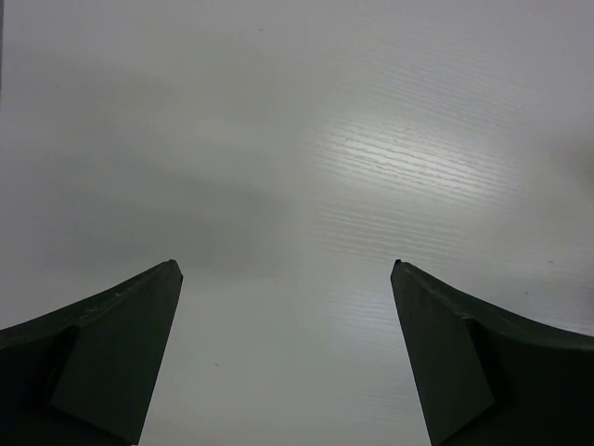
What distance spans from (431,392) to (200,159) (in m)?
0.210

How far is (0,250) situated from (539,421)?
0.322 meters

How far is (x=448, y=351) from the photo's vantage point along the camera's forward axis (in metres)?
0.092

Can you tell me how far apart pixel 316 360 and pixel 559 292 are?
221 mm

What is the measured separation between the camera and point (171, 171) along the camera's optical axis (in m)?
0.257

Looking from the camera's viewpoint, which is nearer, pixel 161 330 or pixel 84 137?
pixel 161 330

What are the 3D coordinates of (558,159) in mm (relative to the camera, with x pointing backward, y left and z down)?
(-289, -207, -51)

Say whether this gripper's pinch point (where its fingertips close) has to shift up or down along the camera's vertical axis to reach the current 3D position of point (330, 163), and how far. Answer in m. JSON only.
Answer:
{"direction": "up", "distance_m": 0.063}

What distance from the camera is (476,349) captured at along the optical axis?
7.7 centimetres

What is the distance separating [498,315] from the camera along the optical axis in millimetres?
87

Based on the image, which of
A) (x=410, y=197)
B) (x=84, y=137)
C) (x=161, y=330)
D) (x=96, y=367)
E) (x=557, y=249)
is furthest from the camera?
(x=557, y=249)

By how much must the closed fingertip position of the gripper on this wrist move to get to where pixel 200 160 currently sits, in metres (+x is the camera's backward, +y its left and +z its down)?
(-0.109, 0.065, -0.063)

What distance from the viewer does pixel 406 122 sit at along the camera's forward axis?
10.56 inches

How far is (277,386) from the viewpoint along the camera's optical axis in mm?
307

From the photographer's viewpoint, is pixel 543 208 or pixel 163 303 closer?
pixel 163 303

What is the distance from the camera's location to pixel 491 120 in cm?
27.5

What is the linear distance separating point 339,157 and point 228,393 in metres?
0.214

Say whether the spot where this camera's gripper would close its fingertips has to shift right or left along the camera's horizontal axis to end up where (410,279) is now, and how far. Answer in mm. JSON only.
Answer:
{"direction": "right", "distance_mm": 44}

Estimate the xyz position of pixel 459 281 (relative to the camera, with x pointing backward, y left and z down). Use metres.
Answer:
(-0.304, -0.134, 0.048)

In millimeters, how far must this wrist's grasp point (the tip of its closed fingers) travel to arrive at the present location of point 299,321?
159

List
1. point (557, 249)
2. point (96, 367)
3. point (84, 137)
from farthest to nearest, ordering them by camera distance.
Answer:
1. point (557, 249)
2. point (84, 137)
3. point (96, 367)

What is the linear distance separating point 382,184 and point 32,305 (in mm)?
278

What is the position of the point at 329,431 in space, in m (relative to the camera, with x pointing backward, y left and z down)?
(-0.324, -0.026, 0.186)

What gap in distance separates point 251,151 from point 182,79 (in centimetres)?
6.7

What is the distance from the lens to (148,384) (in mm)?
117

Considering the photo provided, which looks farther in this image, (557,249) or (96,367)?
(557,249)

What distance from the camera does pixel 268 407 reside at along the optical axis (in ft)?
1.020
